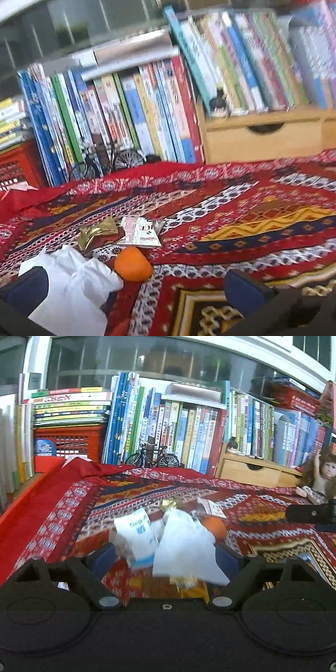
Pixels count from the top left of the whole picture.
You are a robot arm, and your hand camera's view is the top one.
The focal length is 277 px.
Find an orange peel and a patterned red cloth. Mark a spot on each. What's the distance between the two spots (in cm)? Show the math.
Orange peel: at (133, 264), depth ≈ 32.6 cm
Patterned red cloth: at (272, 219), depth ≈ 35.2 cm
Gap across the image ≈ 19.7 cm
Depth gap = 35.2 − 32.6 = 2.6 cm
Straight-line distance = √(gap across the image² + depth gap²) = √(19.7² + 2.6²) = 19.9 cm
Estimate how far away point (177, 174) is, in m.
0.536
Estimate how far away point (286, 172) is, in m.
0.440
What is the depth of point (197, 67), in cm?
49.2
